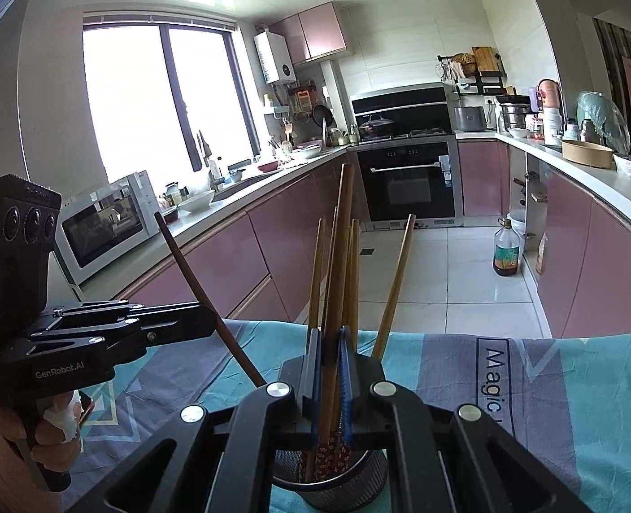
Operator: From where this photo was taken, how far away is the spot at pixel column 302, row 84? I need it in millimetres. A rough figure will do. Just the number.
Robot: 2433
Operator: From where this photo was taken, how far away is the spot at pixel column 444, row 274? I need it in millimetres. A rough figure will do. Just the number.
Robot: 1590
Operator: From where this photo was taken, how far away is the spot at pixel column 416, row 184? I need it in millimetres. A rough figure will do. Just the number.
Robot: 2083
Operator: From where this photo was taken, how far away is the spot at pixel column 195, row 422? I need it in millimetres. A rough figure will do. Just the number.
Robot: 61
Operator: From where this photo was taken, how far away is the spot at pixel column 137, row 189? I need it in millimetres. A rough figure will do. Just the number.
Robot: 776
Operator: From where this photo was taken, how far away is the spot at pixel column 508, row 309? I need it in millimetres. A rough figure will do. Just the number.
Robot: 1143
